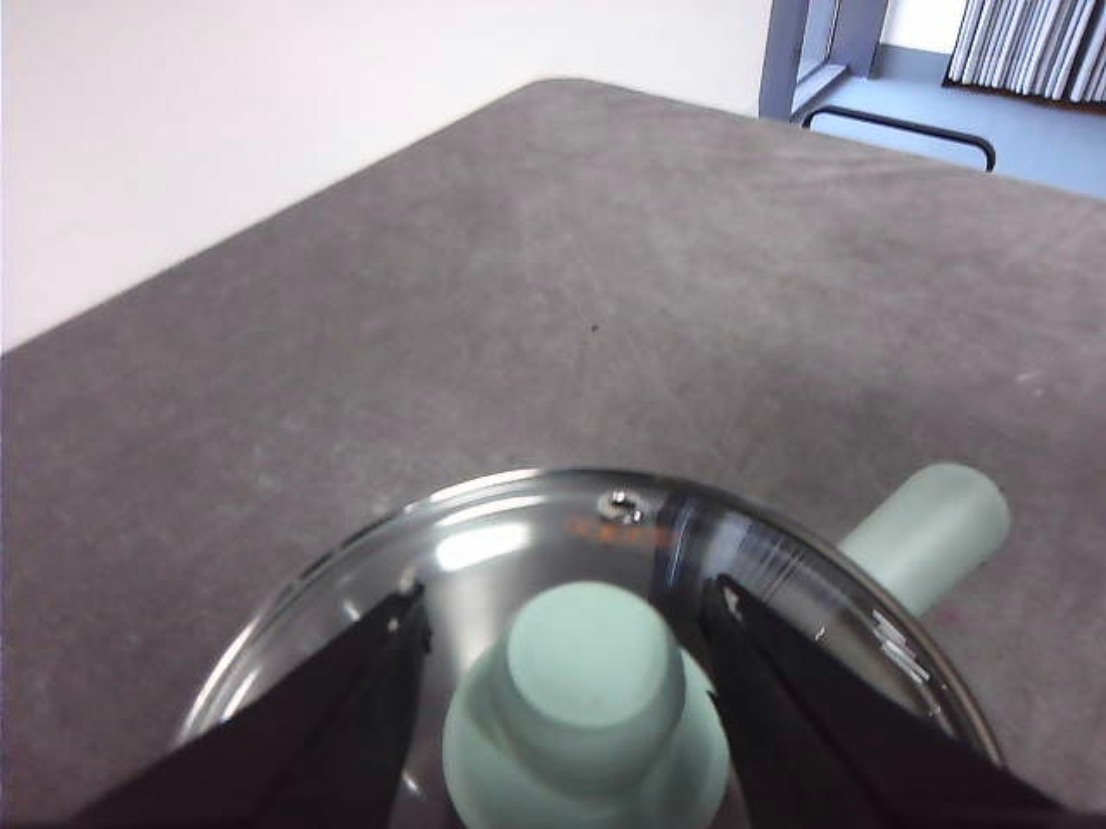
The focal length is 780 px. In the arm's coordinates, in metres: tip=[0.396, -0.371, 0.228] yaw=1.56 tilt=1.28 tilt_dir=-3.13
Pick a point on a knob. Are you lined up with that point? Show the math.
Knob: pixel (588, 693)
Spot straight below the gripper: (575, 631)
Gap right in the picture ≈ 0.002 m
Gap up in the picture ≈ -0.010 m
Picture right, in the arm's axes = (cos(yaw), sin(yaw)) = (cos(1.56), sin(1.56)) = (0.011, 1.000)
Picture up, in the arm's axes = (-sin(yaw), cos(yaw)) = (-1.000, 0.011)
Move = gap right × picture right + gap up × picture up = 0.002 × (0.011, 1.000) + (-0.010) × (-1.000, 0.011) = (0.010, 0.002) m
Target = tip + move = (0.396, -0.371) + (0.010, 0.002) = (0.406, -0.369) m
Distance to move = √(0.010² + 0.002²) = 0.010 m
Lined up (within 0.02 m)? 0.010 < 0.02, so yes
